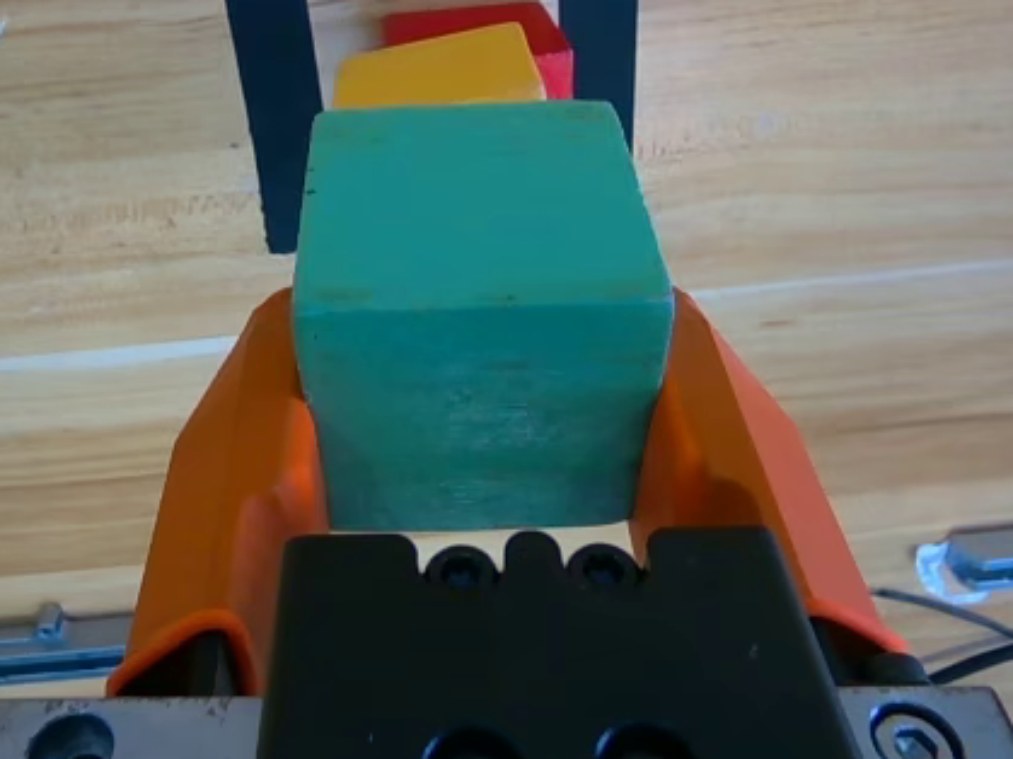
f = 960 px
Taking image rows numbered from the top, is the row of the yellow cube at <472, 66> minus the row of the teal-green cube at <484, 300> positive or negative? negative
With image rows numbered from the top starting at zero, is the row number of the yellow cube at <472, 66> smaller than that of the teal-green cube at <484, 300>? yes
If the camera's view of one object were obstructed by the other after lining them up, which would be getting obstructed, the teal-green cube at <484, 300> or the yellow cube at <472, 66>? the yellow cube
